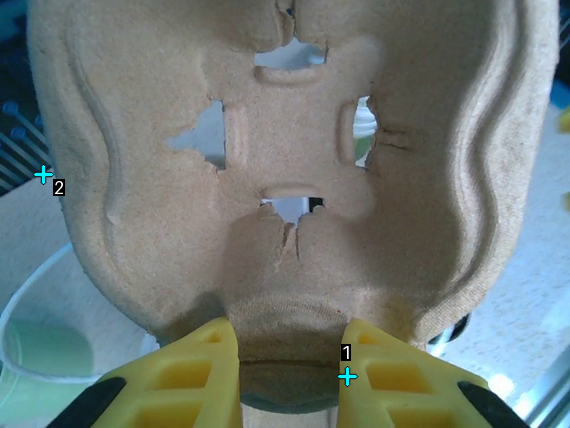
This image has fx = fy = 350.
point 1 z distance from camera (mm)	64
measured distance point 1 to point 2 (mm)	663
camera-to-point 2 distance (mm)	573
